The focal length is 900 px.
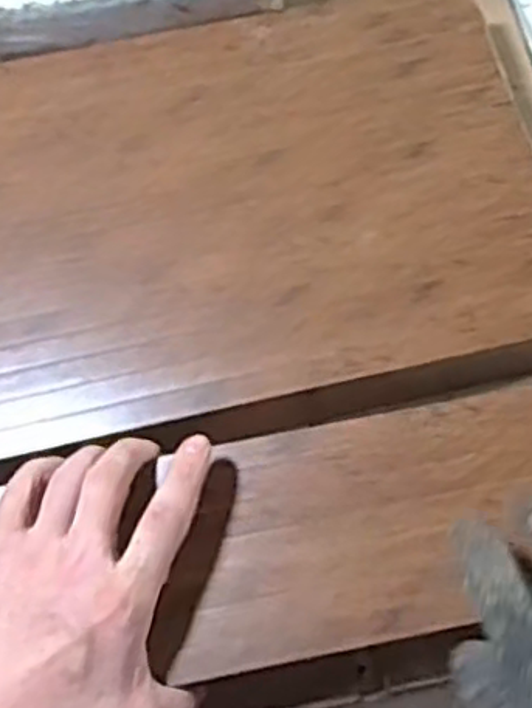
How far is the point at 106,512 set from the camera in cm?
43.8

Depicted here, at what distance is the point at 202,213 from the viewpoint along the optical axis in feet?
1.745

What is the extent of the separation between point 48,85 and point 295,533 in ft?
1.058

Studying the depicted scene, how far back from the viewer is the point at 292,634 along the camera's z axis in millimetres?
449

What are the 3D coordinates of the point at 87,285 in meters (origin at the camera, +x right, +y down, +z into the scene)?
(-0.100, -0.039, 0.520)

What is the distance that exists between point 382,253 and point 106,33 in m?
0.232

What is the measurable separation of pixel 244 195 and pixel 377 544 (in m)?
0.216

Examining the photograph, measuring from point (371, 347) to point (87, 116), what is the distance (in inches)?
9.22

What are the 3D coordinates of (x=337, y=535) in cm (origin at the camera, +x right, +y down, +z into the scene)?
(3.6, 9.0, 46.1)

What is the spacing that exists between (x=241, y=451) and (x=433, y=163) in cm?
20.7

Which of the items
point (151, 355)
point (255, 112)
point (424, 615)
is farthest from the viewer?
point (255, 112)

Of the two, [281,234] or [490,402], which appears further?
[281,234]

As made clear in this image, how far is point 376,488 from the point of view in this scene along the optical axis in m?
0.467

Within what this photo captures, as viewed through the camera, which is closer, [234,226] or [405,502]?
[405,502]

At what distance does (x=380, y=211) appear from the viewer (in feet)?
1.714

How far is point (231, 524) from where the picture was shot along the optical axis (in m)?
0.462

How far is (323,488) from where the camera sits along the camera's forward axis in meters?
0.468

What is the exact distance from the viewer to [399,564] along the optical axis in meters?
0.452

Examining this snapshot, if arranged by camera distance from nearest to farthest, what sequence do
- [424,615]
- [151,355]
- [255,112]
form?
[424,615] → [151,355] → [255,112]

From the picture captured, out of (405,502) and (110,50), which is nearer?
(405,502)

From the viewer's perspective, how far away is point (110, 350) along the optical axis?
0.507 metres

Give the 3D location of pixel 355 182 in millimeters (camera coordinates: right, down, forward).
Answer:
(54, -103, 531)

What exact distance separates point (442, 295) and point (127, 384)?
0.591 ft
